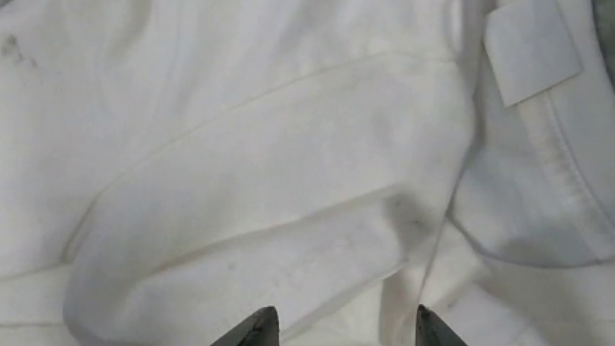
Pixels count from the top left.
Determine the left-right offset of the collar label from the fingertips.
right 6.1 cm
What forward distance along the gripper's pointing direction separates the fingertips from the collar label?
9.0 cm
